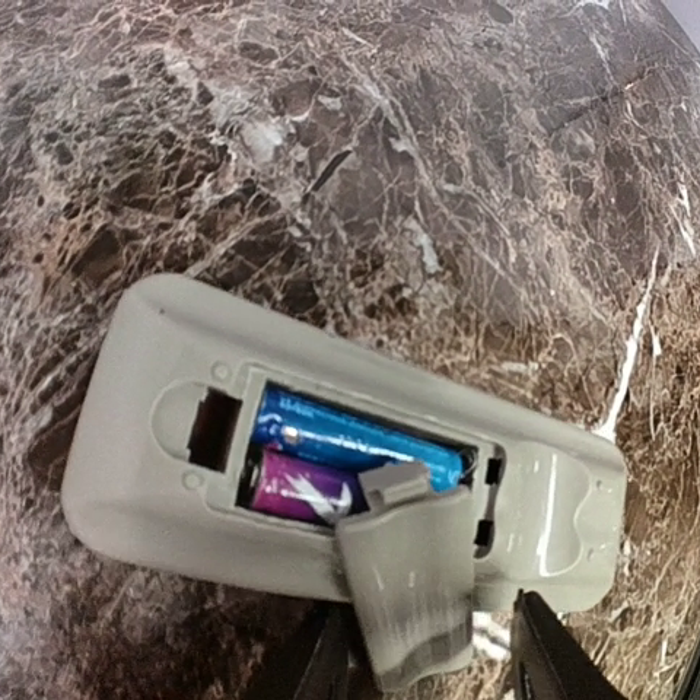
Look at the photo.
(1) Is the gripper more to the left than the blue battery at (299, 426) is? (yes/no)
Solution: No
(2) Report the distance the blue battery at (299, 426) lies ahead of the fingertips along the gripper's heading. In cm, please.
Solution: 0.6 cm
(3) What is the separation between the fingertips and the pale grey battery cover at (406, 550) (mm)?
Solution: 23 mm
